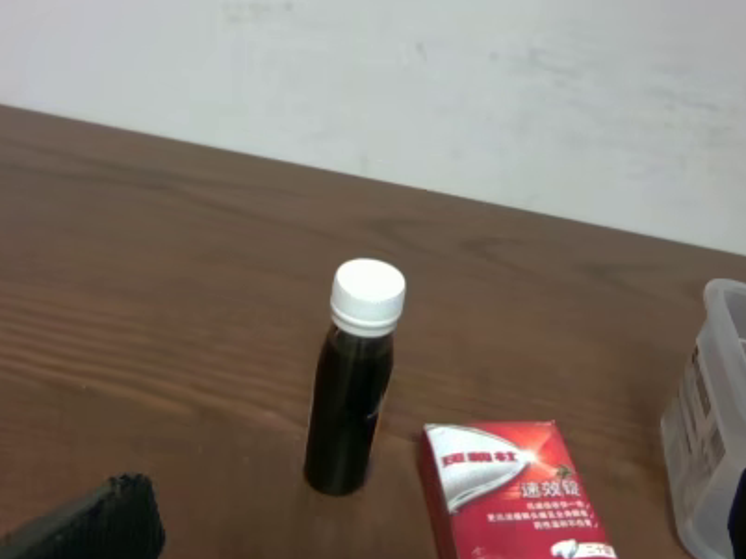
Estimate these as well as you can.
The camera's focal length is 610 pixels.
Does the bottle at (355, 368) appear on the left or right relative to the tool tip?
left
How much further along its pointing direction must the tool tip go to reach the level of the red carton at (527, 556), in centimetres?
10.0
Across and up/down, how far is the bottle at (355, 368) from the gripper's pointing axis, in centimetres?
3.1 left and 6.8 down
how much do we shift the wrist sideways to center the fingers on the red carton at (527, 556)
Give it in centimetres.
4.0 right
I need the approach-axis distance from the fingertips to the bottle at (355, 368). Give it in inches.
5.5
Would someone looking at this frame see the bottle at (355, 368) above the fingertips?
yes
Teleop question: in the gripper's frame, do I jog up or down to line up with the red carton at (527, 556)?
down
